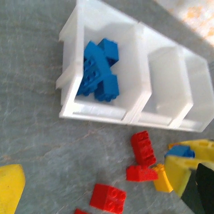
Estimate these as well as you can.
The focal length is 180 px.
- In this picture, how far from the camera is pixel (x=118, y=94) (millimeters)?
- 301 millimeters.
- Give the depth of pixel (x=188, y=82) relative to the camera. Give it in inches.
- 14 inches.
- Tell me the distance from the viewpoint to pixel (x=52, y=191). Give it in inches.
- 9 inches.
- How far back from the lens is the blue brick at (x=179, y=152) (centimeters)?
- 20 centimeters.
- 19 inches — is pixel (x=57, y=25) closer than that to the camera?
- Yes.
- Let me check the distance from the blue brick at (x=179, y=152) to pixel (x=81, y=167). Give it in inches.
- 6 inches.
